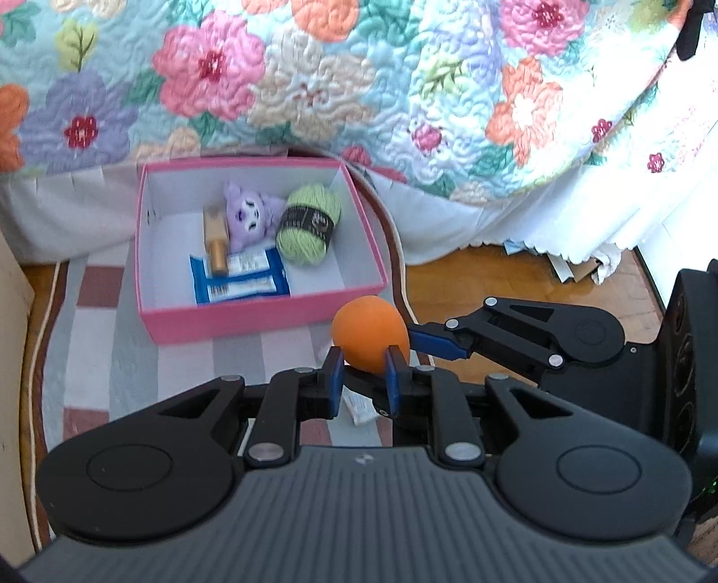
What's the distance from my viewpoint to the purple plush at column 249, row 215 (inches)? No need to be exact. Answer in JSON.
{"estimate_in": 17}
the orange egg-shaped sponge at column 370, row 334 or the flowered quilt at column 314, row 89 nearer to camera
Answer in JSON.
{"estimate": "orange egg-shaped sponge"}
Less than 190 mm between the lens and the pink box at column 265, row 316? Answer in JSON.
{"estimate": false}
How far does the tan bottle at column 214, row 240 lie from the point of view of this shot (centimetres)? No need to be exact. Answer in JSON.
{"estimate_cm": 41}
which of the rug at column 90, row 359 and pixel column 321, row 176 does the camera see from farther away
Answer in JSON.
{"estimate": "pixel column 321, row 176"}
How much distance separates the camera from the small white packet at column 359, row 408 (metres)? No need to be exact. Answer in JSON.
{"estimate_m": 0.38}
